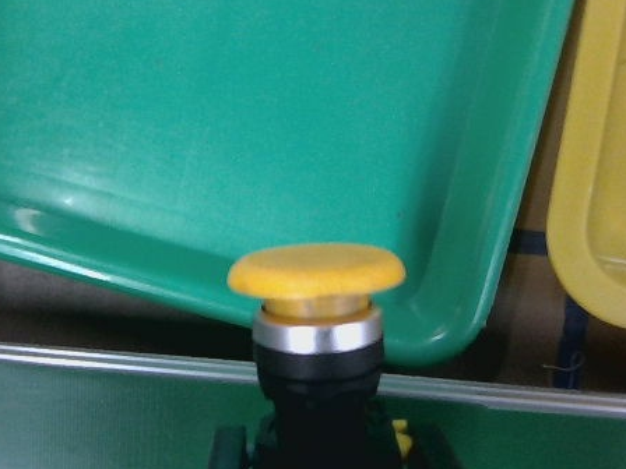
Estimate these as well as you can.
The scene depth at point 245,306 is 9.4in.
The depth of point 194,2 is 10.3in.
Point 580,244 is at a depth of 9.4in.
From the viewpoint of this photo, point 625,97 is 10.5in away.
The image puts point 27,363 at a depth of 7.7in.
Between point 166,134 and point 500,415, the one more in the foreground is point 500,415.
